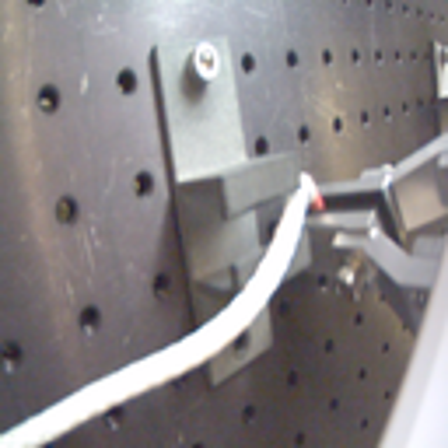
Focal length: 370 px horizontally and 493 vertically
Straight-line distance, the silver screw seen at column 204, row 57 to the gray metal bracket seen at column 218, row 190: 3.9 centimetres.
